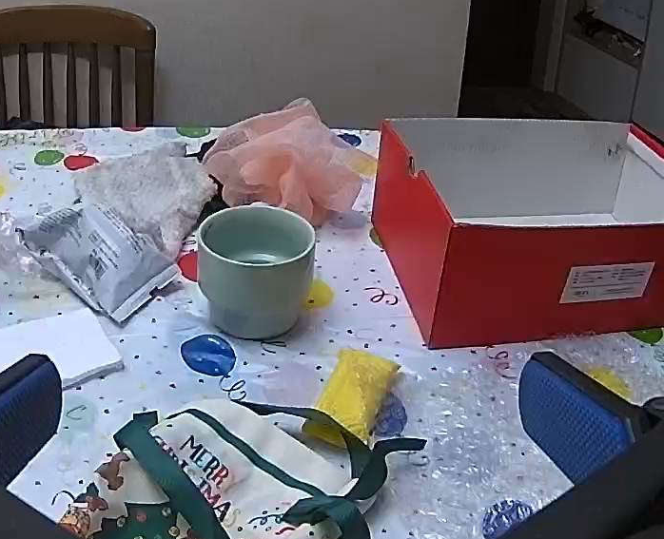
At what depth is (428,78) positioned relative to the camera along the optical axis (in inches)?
64.07

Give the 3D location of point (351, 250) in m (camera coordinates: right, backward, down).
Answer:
(0.018, -0.654, -0.017)

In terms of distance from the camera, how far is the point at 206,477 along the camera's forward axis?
1.269ft

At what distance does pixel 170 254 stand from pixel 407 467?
0.947 ft

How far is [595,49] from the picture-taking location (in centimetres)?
293.1

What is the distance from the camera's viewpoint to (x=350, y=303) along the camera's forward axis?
583 millimetres

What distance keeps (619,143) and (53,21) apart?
3.695 feet

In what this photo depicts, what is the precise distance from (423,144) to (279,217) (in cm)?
19.0

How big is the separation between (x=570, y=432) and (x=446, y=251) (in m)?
0.376

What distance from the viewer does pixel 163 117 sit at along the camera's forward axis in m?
1.527

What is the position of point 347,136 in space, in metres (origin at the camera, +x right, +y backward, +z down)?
(0.020, -0.883, -0.166)

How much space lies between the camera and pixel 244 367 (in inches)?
19.96

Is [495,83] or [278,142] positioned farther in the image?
[495,83]

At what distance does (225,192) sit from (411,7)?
1036 mm

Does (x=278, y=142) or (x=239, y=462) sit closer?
(x=239, y=462)

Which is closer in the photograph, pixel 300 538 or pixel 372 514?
pixel 300 538

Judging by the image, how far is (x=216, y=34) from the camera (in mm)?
1457

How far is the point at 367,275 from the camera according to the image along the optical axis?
0.622 metres

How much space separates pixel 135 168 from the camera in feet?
2.331

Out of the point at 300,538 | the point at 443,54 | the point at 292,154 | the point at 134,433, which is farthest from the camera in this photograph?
the point at 443,54

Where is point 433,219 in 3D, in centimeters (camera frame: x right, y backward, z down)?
(7.5, -52.3, -3.7)

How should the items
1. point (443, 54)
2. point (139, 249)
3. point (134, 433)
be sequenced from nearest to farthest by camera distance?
1. point (134, 433)
2. point (139, 249)
3. point (443, 54)

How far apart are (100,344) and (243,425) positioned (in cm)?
14.9
